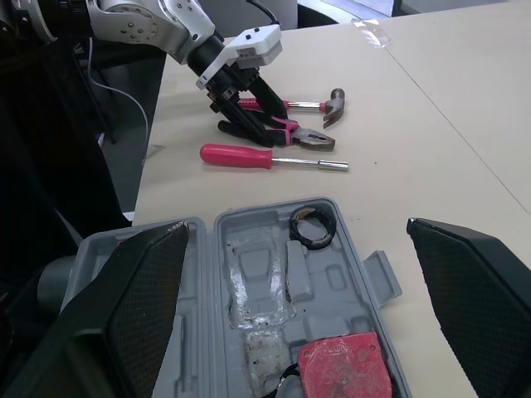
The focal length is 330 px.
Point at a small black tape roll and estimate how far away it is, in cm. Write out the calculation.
Location: (304, 213)
Edges: (291, 216), (332, 238)
Apparent size = √((332 - 291)² + (238 - 216)²) = 47 px
True size ≈ 4.5 cm
Distance = focal length · true size / apparent size = 330 · 4.5 / 47 = 31.6 cm
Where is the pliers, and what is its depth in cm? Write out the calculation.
Location: (284, 133)
Edges: (273, 145), (281, 119)
Apparent size = √((281 - 273)² + (145 - 119)²) = 27 px
True size ≈ 3.7 cm
Distance = focal length · true size / apparent size = 330 · 3.7 / 27 = 45.2 cm
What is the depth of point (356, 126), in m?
0.45
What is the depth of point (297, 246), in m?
0.31
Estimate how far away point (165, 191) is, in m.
0.40
